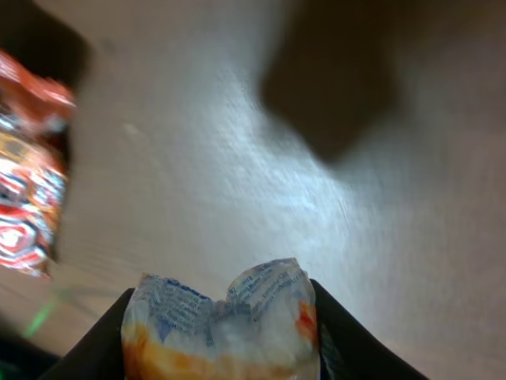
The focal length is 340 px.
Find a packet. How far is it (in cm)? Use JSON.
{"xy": [241, 338], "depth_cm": 7.0}
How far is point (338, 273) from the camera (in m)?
0.159
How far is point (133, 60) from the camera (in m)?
0.129
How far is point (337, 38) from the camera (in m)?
0.101
